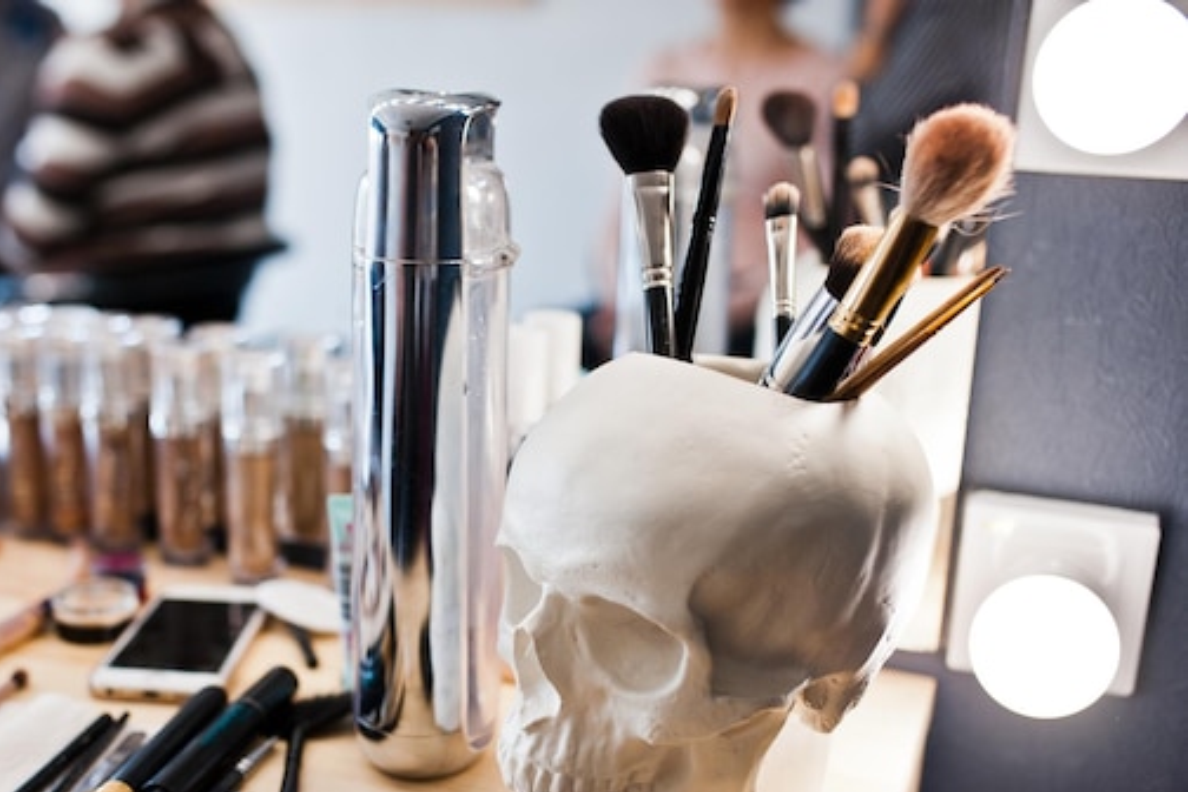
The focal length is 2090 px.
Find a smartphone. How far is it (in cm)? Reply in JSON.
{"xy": [180, 644], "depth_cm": 96.9}
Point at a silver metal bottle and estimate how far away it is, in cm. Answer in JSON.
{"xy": [427, 430], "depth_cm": 83.1}
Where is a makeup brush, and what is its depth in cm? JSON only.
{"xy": [913, 229], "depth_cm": 70.8}
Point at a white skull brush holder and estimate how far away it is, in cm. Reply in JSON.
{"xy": [696, 604], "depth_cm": 72.2}
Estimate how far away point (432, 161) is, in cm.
79.7
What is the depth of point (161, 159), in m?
1.19
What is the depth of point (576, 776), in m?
0.77
